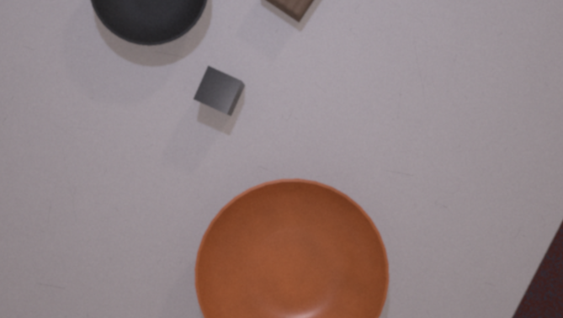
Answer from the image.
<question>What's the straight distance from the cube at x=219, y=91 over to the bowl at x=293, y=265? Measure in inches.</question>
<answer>Roughly 8 in.</answer>
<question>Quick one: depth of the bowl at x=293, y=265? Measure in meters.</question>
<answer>I'd estimate 0.49 m.</answer>
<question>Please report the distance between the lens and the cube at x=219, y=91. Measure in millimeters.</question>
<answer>I'd say 446 mm.</answer>
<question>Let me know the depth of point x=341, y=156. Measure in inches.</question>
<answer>Around 19 in.</answer>
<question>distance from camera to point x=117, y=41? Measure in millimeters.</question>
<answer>Maybe 482 mm.</answer>
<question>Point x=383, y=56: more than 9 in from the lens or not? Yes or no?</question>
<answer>Yes.</answer>
